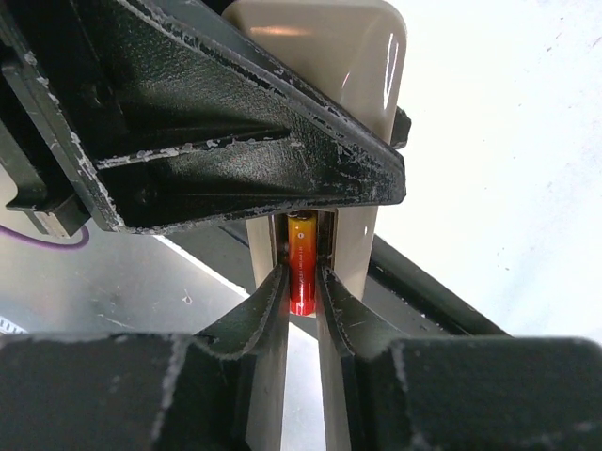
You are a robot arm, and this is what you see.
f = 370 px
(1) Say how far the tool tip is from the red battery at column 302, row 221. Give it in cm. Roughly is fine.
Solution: roughly 3 centimeters
